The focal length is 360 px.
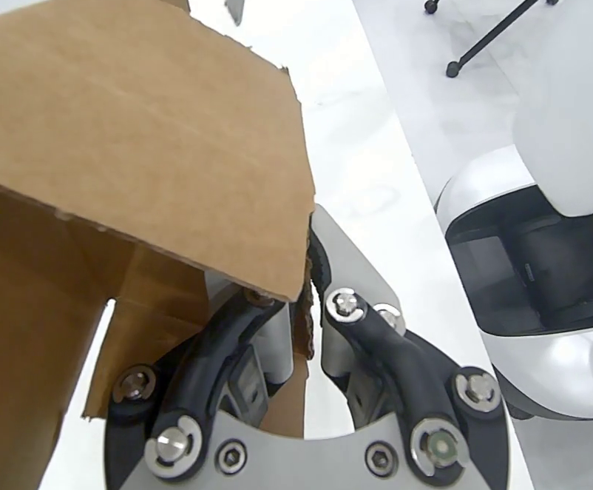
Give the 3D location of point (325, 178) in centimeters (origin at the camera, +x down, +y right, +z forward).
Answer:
(-7.5, 3.3, 40.0)

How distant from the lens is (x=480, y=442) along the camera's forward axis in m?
0.067

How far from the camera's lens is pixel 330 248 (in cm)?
10.7

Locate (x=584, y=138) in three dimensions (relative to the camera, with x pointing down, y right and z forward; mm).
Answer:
(-89, 244, 279)

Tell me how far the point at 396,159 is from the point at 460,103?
110.7cm

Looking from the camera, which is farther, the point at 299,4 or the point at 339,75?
the point at 299,4

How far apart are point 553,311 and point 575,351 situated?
0.452 ft

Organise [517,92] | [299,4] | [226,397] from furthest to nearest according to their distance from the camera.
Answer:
[517,92] → [299,4] → [226,397]

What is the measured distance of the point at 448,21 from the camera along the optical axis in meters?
1.490

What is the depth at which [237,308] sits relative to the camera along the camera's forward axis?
8.8 centimetres

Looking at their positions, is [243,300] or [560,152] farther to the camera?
[560,152]

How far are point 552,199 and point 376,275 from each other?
1.149ft

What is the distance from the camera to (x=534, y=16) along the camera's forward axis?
1.477m

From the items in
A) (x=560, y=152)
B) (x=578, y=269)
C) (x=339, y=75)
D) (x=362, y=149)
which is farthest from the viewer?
(x=578, y=269)

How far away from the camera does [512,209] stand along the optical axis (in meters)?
0.754

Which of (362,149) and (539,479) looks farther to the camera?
(539,479)

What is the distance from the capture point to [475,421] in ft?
0.228

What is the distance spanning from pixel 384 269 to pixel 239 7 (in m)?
0.260

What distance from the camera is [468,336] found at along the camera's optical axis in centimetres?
31.4

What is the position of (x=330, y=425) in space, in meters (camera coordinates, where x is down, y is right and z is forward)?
(0.147, 0.028, 0.299)

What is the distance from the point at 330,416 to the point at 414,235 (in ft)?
0.607

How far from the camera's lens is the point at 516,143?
37.8 cm

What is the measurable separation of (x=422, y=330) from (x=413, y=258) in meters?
0.069
